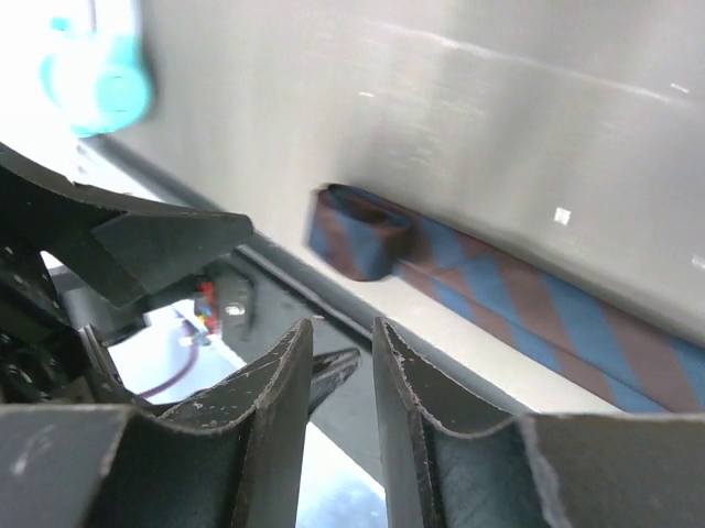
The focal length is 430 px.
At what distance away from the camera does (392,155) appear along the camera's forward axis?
0.280 metres

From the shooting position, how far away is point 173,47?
39.7 cm

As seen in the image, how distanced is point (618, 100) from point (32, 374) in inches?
10.21

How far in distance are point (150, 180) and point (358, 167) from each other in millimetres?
309

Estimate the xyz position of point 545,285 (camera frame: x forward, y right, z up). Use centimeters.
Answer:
(23.1, 10.4, -1.0)

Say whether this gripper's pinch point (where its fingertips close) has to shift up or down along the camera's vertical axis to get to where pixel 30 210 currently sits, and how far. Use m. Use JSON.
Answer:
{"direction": "up", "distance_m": 0.040}

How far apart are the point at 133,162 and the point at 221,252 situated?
14.48 inches

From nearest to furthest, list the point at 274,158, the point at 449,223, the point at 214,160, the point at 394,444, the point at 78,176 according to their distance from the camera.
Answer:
the point at 394,444
the point at 449,223
the point at 274,158
the point at 214,160
the point at 78,176

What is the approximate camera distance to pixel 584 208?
217 mm

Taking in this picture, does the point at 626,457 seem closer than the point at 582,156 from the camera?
Yes

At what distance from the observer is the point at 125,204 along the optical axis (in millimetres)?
178

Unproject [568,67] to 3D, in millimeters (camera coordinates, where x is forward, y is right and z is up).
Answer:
(204, 103, 96)

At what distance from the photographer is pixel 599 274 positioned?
22.0cm

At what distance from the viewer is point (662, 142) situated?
0.621 ft

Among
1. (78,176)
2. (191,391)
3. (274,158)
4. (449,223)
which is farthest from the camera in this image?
(78,176)

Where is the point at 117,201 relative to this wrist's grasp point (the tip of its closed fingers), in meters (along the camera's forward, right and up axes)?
(0.027, -0.093, 0.047)

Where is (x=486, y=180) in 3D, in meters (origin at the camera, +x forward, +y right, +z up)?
(0.245, 0.076, 0.049)

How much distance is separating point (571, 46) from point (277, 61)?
0.673ft

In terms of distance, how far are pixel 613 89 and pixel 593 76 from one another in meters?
0.011

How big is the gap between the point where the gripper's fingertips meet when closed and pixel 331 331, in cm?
22.0

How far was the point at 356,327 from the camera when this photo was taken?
1.169 ft

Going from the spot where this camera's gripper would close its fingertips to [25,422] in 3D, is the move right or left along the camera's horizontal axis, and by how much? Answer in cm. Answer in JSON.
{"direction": "left", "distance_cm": 2.2}

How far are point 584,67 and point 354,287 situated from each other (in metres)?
0.205

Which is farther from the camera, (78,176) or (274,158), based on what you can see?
(78,176)

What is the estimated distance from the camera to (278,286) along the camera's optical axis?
39.5 centimetres

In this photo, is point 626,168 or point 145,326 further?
point 145,326

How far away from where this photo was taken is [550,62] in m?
0.208
